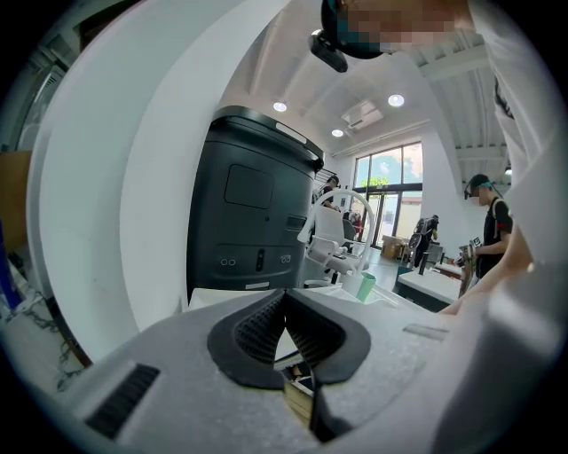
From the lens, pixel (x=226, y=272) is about 16 in away.
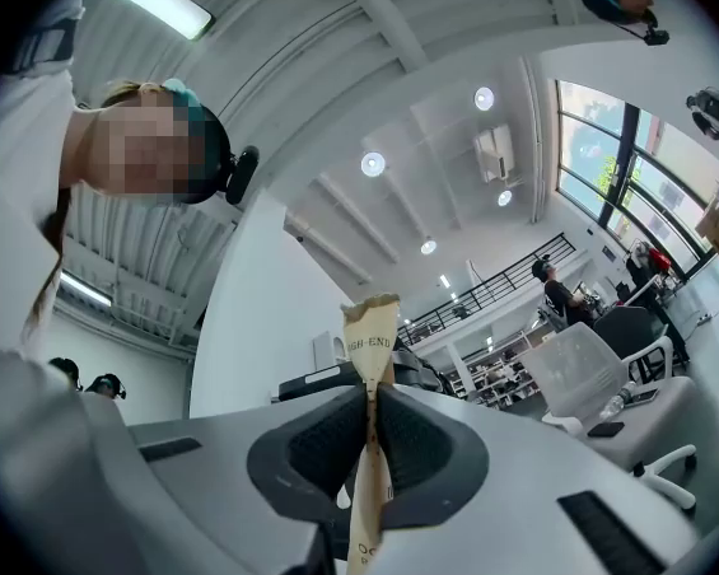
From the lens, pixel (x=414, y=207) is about 195 in away.
